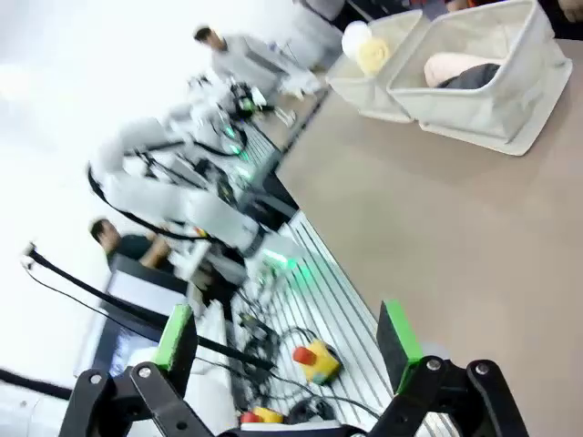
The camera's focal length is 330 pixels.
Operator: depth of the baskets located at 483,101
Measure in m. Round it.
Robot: 0.4
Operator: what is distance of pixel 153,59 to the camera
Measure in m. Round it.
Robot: 3.8
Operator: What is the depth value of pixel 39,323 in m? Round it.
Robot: 2.2
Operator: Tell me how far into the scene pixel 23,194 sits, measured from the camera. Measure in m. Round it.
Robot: 3.1
